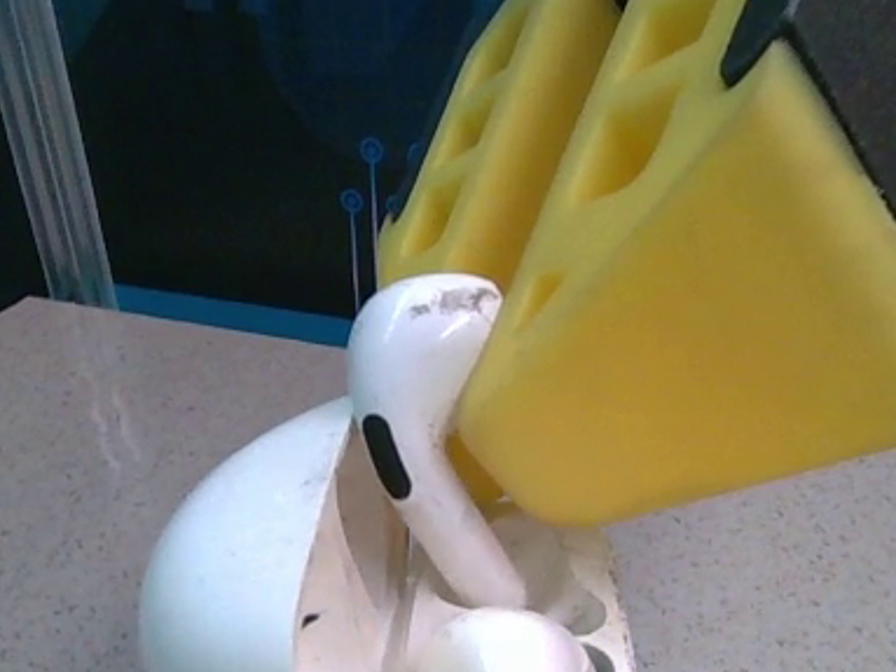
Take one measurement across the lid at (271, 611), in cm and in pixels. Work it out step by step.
Real size: about 1.9 cm
Edge pixels: (144, 592), (392, 630)
Size in the image = sqrt((392 - 144)^2 + (630 - 592)^2) = 251 px
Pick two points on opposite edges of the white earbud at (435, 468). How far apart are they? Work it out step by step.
Real size: about 2.6 cm
Edge pixels: (418, 278), (445, 579)
Size in the image = sqrt((445 - 418)^2 + (579 - 278)^2) = 302 px
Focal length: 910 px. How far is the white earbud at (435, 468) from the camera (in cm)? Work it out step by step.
Depth = focal length * real size / size in the image = 910 * 2.6 / 302 = 7.8 cm
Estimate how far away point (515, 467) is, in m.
0.077
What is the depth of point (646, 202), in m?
0.067
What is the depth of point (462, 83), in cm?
11.6
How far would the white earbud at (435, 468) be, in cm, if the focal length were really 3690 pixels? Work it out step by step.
Depth = focal length * real size / size in the image = 3690 * 2.6 / 302 = 31.8 cm
